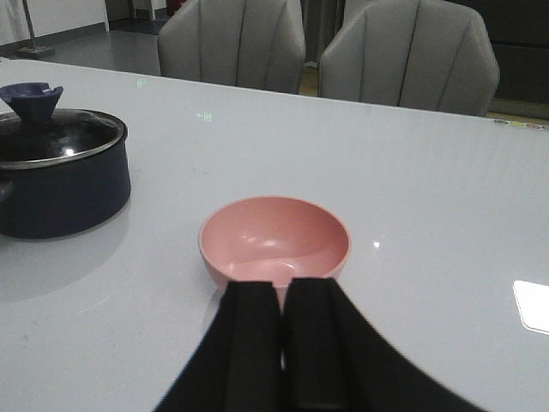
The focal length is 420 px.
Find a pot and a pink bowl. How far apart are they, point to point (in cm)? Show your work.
Pot: pixel (63, 159), depth ≈ 41.4 cm
Pink bowl: pixel (275, 239), depth ≈ 44.2 cm
Offset in the image plane ≈ 22.2 cm
Depth offset = 44.2 - 41.4 = 2.8 cm
Distance = √(offset in the image plane² + depth offset²) = √(22.2² + 2.8²) = 22.4 cm
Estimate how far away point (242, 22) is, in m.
1.363
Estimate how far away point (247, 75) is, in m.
1.393
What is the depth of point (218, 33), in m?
1.362
